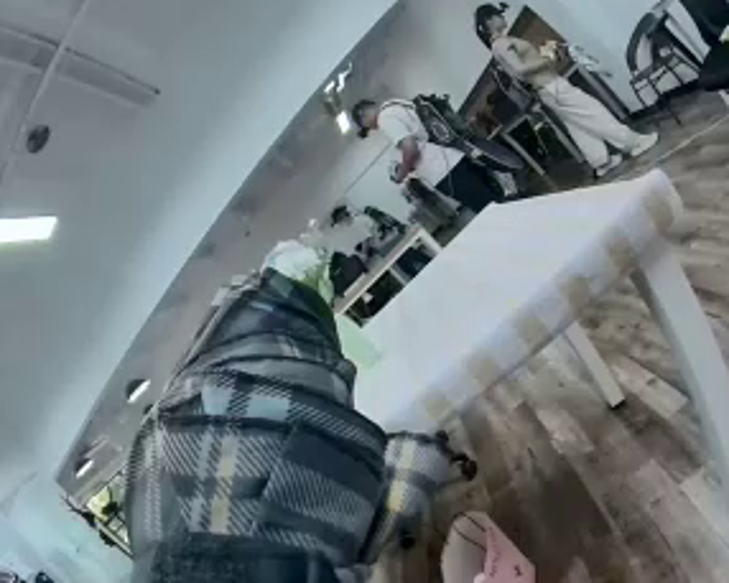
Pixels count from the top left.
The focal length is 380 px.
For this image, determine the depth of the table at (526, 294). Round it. 0.5 m from the camera.
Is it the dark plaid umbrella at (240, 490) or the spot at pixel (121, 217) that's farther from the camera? I'd go with the spot at pixel (121, 217).
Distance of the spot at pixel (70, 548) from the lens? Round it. Roughly 3.5 m from the viewpoint.
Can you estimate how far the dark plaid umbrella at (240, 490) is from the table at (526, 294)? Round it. Around 0.5 m, point to point.
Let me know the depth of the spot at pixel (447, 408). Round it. Around 0.5 m.
